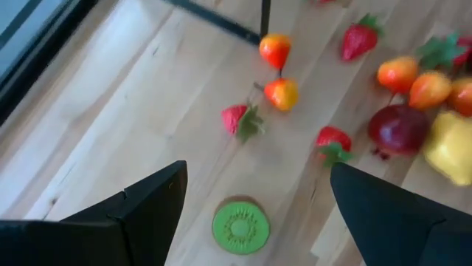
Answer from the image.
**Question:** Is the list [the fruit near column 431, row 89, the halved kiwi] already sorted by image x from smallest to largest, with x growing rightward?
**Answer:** no

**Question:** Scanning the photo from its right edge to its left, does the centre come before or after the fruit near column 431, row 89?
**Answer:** after

